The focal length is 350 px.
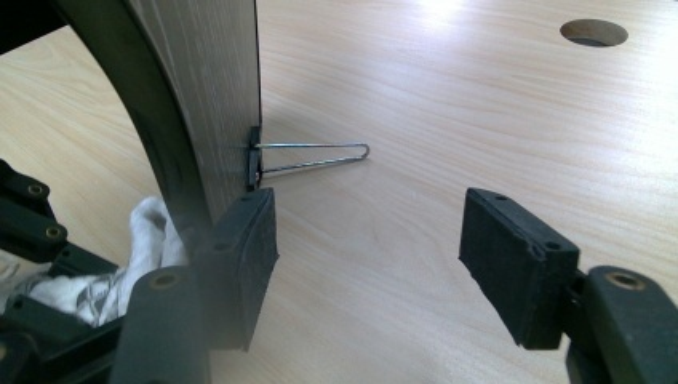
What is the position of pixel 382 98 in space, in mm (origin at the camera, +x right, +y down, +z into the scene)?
(35, -73, 271)

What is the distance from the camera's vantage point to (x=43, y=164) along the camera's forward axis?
265 millimetres

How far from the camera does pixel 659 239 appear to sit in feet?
0.570

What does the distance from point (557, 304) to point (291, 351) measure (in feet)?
0.392

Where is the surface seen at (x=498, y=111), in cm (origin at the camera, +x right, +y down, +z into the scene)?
(11.4, -5.7, 24.8)

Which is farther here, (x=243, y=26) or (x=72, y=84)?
(x=72, y=84)

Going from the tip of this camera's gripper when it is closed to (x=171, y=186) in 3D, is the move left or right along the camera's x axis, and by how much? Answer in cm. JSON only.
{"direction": "left", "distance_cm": 5.3}

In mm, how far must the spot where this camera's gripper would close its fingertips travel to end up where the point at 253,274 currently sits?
44

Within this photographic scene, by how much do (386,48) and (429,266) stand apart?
0.711 ft

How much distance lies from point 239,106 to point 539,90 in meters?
0.217

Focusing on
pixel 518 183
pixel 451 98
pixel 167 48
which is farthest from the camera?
pixel 451 98

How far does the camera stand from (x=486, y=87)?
0.872 ft

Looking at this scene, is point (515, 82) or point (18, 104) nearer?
point (515, 82)

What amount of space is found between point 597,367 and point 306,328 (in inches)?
4.87

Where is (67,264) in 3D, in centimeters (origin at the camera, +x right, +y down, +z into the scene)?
(-11.5, 3.1, 14.6)

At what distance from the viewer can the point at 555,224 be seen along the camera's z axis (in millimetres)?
185

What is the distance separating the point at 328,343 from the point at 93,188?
20.0cm

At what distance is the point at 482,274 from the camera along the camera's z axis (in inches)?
3.63

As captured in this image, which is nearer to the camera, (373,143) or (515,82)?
(373,143)

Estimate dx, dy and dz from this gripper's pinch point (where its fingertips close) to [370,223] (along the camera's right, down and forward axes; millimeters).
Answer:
(9, 12, 87)

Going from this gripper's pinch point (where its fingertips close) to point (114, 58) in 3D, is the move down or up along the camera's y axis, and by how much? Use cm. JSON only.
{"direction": "up", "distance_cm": 3.4}

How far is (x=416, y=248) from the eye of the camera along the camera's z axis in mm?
185

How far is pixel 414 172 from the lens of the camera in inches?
8.69

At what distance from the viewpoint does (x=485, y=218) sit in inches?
3.54

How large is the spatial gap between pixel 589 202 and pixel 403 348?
0.133 meters

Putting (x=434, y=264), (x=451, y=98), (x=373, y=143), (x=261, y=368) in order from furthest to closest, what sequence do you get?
(x=451, y=98)
(x=373, y=143)
(x=434, y=264)
(x=261, y=368)

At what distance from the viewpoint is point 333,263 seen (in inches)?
7.28
